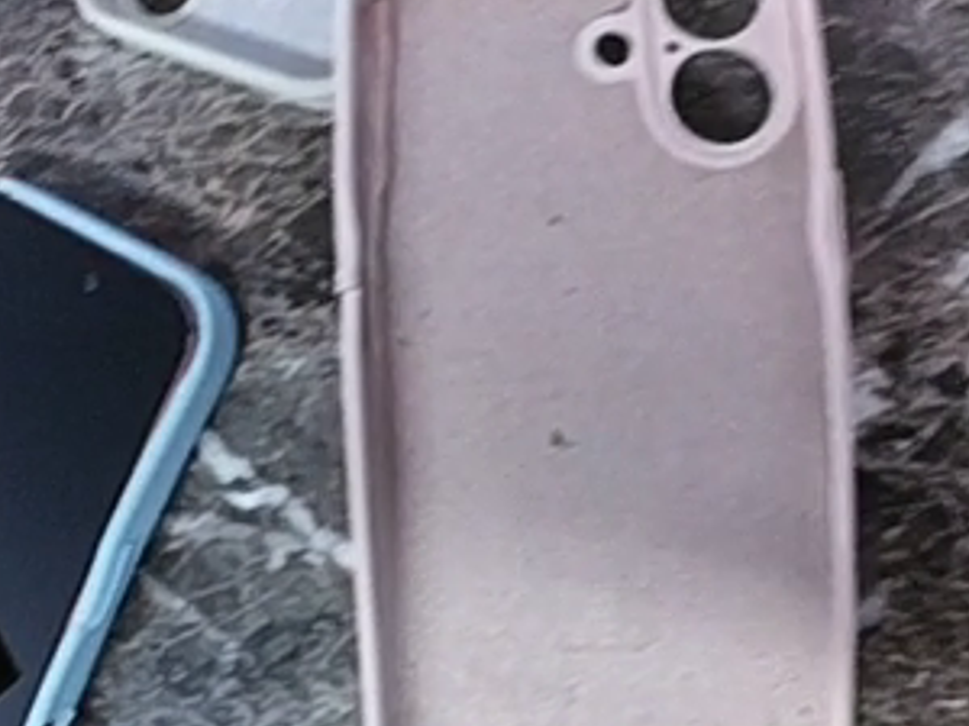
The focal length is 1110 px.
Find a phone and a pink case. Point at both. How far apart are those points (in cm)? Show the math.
Phone: at (53, 372), depth ≈ 19.8 cm
Pink case: at (599, 346), depth ≈ 16.5 cm
Gap in the image plane ≈ 9.6 cm
Depth gap = 19.8 − 16.5 = 3.3 cm
Total distance = √(gap in the image plane² + depth gap²) = √(9.6² + 3.3²) = 10.2 cm
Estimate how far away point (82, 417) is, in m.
0.195
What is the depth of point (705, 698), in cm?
16.3
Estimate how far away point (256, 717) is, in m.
0.195
